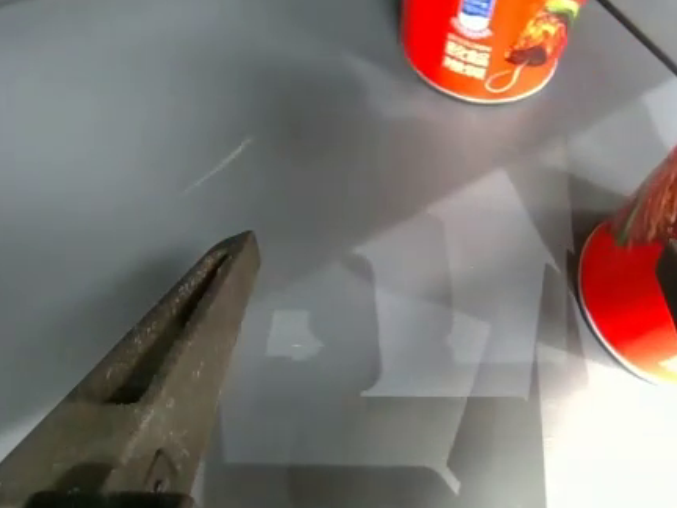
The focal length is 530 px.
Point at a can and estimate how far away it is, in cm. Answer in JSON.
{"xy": [485, 41], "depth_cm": 18.8}
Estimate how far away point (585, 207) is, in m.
0.200
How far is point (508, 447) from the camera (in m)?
0.161
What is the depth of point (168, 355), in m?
0.089
